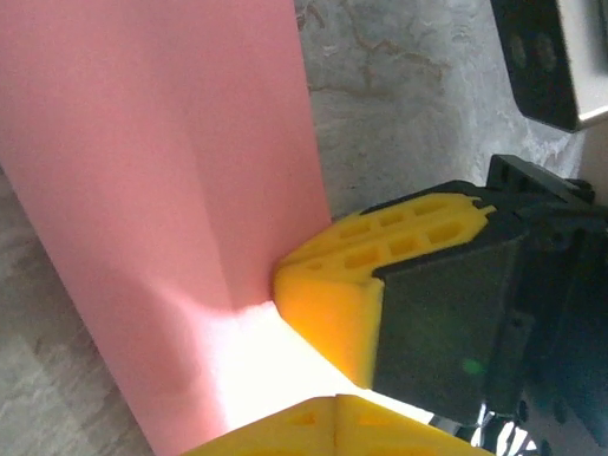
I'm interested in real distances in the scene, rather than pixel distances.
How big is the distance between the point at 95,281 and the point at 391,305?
0.07 metres

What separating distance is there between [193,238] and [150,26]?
48mm

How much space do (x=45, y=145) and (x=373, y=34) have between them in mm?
111

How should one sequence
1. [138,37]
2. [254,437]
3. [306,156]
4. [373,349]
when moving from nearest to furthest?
[254,437], [138,37], [373,349], [306,156]

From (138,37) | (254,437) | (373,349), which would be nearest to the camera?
(254,437)

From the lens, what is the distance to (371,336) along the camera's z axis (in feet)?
0.39

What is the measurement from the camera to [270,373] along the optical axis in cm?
15.1

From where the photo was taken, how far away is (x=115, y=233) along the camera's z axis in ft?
0.33

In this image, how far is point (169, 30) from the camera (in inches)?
4.09

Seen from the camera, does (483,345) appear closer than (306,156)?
Yes

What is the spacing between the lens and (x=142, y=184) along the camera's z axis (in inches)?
4.13

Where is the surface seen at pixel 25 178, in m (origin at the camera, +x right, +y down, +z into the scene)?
(-0.052, -0.009, 0.088)

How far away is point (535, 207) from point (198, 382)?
10.3 cm

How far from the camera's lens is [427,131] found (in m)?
0.20

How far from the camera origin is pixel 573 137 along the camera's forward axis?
1.251ft

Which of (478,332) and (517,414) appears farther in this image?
(517,414)

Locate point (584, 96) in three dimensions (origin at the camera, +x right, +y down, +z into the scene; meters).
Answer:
(0.067, -0.031, 0.107)

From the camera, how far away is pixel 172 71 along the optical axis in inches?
4.18

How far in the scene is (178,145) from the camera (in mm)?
110

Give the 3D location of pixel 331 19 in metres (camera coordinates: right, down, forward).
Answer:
(0.008, -0.062, 0.141)

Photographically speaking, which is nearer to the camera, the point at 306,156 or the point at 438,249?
the point at 438,249

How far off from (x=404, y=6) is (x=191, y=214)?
112 mm
